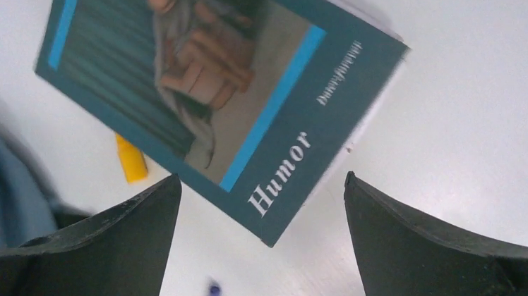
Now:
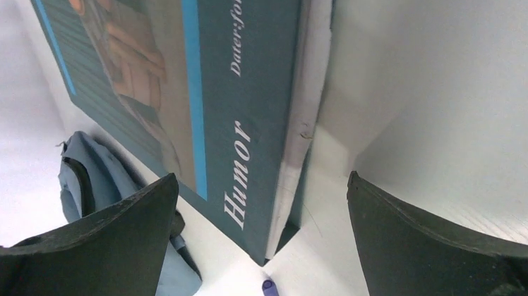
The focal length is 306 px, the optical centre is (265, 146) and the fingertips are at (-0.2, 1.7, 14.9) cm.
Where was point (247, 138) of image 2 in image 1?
[307, 145]
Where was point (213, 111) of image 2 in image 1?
[283, 122]
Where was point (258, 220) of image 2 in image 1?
[286, 208]
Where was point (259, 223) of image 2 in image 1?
[285, 210]
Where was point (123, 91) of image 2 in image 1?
[173, 85]
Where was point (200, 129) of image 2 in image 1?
[260, 132]
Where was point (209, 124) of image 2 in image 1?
[272, 130]
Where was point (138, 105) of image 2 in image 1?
[188, 100]
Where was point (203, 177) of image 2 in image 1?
[237, 171]
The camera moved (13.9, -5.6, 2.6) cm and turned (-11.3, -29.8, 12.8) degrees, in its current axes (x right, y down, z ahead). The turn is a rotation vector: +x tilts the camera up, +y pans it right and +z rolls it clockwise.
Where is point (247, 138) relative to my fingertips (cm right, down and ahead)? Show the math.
Match in image 1: (307, 145)
Lens distortion: small
With the camera's turn undone = (307, 145) rotated by (11.3, 29.8, -12.8) degrees = (494, 41)
Disparity in x = 494 - 247 = 247 px
Pixels from centre = 494 - 265 = 229 px
Depth = (focal length * move right - pixels from centre * move ahead) / disparity = (306 * 13.9 - 229 * 2.6) / 247 = (4253.4 - 595.4) / 247 = 3658 / 247 = 14.8 cm
Right of the camera = (x - centre x) * depth / focal length = (247 - 265) * 14.8 / 306 = -0.9 cm
Down from the camera = (y - centre y) * depth / focal length = (138 - 146) * 14.8 / 306 = -0.4 cm
Offset = (right, down, depth) - fingertips = (-0.9, -0.4, 14.8) - (-0.2, 1.7, 14.9) = (-0.7, -2.1, -0.1) cm
Between the fingers? no
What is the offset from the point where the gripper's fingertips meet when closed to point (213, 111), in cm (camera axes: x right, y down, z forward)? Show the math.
Match in image 1: (283, 122)
Lens distortion: small
With the camera's turn undone = (283, 122) rotated by (11.3, 29.8, -12.8) degrees = (453, 23)
Disparity in x = 453 - 213 = 240 px
Pixels from centre = 453 - 265 = 188 px
Depth = (focal length * move right - pixels from centre * move ahead) / disparity = (306 * 13.9 - 188 * 2.6) / 240 = (4253.4 - 488.8) / 240 = 3764.6 / 240 = 15.7 cm
Right of the camera = (x - centre x) * depth / focal length = (213 - 265) * 15.7 / 306 = -2.7 cm
Down from the camera = (y - centre y) * depth / focal length = (111 - 146) * 15.7 / 306 = -1.8 cm
Offset = (right, down, depth) - fingertips = (-2.7, -1.8, 15.7) - (-0.2, 1.7, 14.9) = (-2.5, -3.5, 0.8) cm
Between the fingers? no
